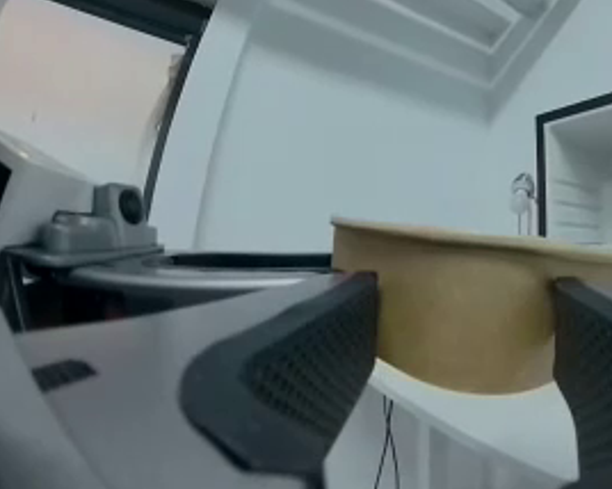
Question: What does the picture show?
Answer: A gripper with black textured fingers holds a tan, cup-like container in a white-walled room, with a grey device and a window to the left.

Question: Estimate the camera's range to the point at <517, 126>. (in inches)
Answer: 38.4 inches

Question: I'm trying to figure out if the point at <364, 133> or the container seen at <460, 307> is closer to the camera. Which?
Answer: The container seen at <460, 307>

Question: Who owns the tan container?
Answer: I can't tell from the photo who owns it.

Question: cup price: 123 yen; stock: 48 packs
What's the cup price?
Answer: 123 yen

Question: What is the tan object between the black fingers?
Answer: It looks like a tan paper cup or bowl.

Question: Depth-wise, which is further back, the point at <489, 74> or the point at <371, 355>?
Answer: The point at <489, 74>

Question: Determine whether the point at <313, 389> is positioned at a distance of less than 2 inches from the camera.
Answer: No

